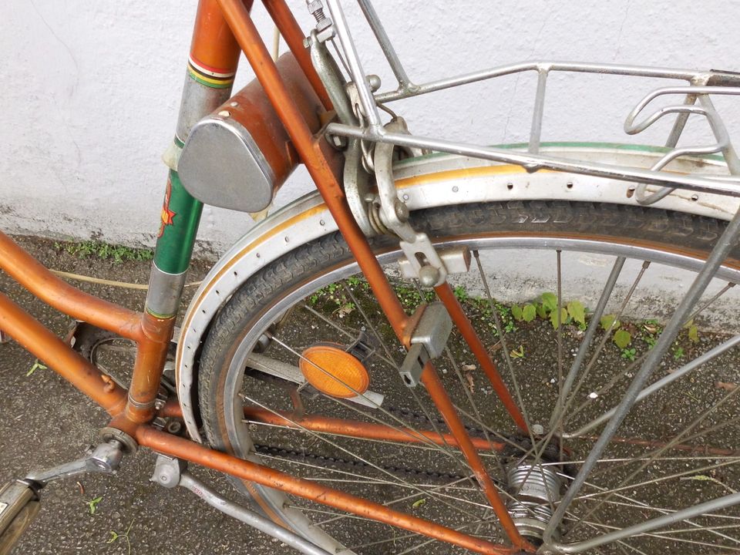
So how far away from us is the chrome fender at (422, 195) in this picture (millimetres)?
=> Close to 852 millimetres.
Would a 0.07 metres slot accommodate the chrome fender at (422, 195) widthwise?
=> Yes.
